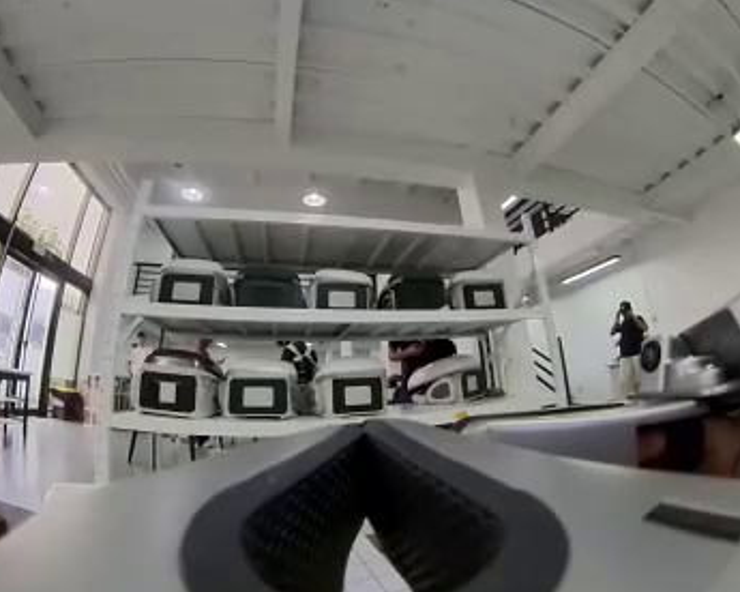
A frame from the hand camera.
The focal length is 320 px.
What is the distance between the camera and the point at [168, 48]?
1.25 meters

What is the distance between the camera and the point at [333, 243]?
1.55 meters

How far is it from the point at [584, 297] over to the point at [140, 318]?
5.70 meters

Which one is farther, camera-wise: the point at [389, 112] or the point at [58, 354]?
the point at [58, 354]

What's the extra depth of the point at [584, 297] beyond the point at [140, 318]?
3.67 meters

